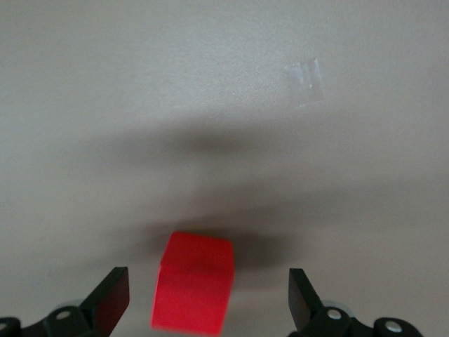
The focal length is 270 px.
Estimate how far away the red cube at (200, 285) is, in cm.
17.1
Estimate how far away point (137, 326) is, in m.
0.234
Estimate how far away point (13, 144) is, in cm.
19.7
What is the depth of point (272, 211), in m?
0.214
